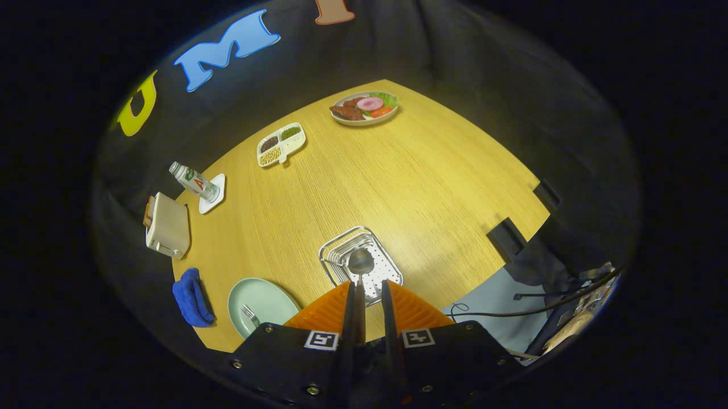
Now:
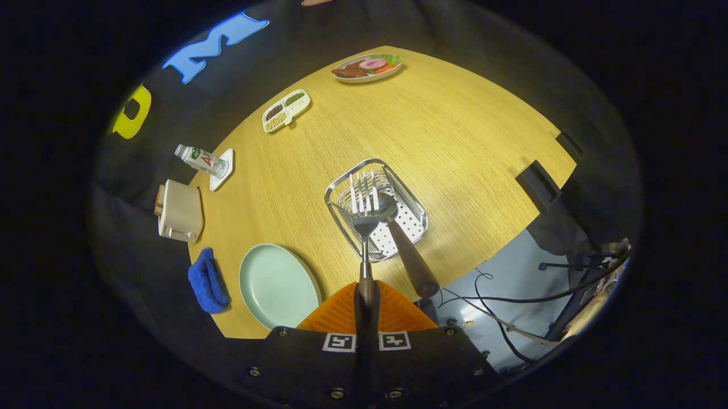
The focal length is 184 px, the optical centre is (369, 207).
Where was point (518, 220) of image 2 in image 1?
[484, 271]
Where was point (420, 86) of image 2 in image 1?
[411, 136]
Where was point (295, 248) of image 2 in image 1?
[284, 285]
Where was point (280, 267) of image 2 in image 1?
[270, 300]
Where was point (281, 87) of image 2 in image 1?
[278, 114]
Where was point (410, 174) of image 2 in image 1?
[391, 230]
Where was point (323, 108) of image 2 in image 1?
[317, 150]
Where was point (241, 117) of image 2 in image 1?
[236, 140]
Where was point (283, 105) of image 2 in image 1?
[279, 139]
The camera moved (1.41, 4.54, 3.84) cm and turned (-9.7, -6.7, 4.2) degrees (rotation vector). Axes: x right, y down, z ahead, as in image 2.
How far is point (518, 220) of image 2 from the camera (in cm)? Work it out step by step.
In image 1: (484, 271)
Lens distortion: too large to triangulate
Depth ≈ 19.9 cm
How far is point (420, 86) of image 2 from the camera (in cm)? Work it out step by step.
In image 1: (411, 136)
Lens distortion: too large to triangulate
Depth ≈ 30.7 cm
